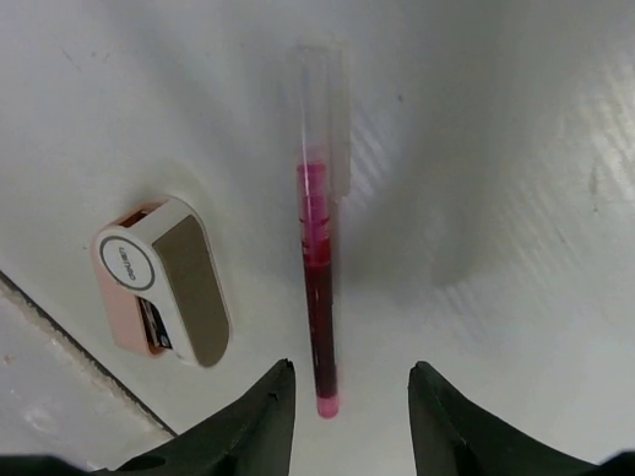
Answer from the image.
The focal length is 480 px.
Input: Distance of the red pen from the lens (mm)?
Output: Approximately 173 mm.
Input: Width of the pink block please. In mm, please.
Output: roughly 43 mm
Input: how far away is the pink block from the camera in this shot
In mm, please.
Output: Approximately 164 mm.
